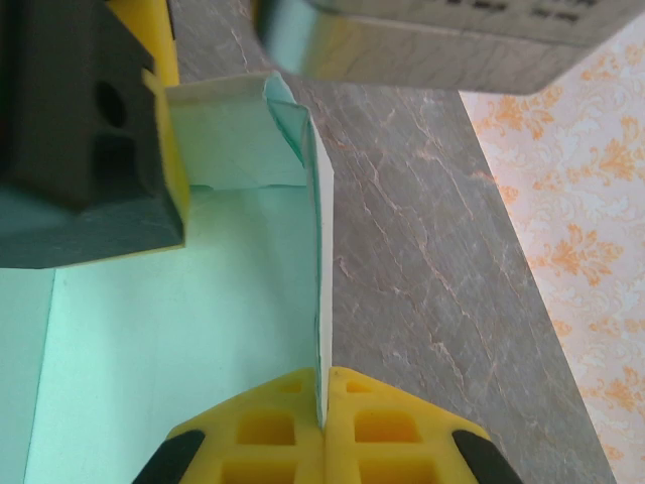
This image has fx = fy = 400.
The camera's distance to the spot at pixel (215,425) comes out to 7 cm.
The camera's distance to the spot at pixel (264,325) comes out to 13 cm.
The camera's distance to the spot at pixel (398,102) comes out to 29 cm.
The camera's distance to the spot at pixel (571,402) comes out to 36 cm.
